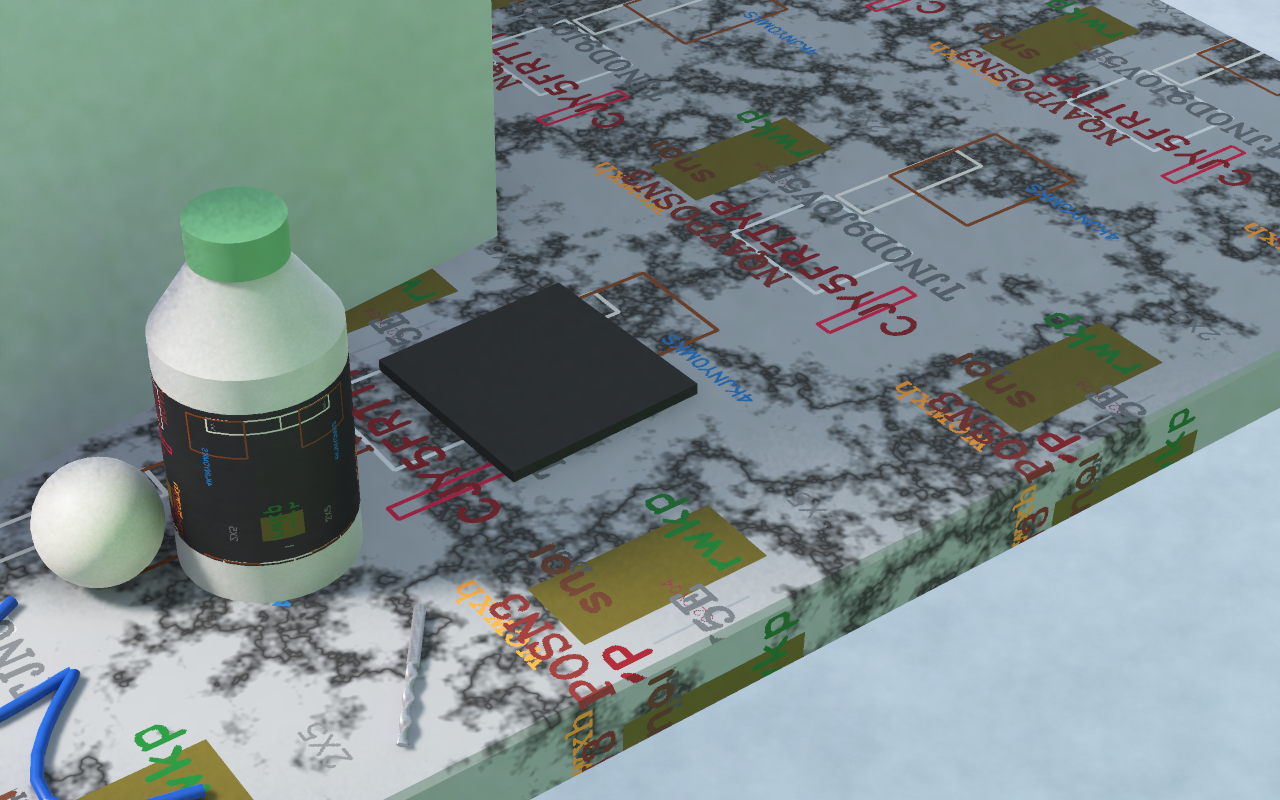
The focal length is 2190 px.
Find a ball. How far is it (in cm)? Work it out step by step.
Pixel: (97, 522)
Edges: (31, 522), (164, 522)
Span in the image = 164 − 31 = 133 px
True span ≈ 3.9 cm
Distance from the camera = focal length × true span / span in the image = 2190 × 3.9 / 133 = 64.2 cm
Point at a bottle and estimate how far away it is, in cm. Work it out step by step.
Pixel: (254, 406)
Edges: (233, 187), (270, 601)
Span in the image = √((270 − 233)² + (601 − 187)²) = 416 px
True span ≈ 12.8 cm
Distance from the camera = focal length × true span / span in the image = 2190 × 12.8 / 416 = 67.4 cm
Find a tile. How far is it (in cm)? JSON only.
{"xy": [537, 380], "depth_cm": 75.2}
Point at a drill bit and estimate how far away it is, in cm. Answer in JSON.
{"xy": [411, 672], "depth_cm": 63.9}
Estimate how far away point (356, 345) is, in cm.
77.4
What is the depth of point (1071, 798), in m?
1.795
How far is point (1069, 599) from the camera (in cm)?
198.9
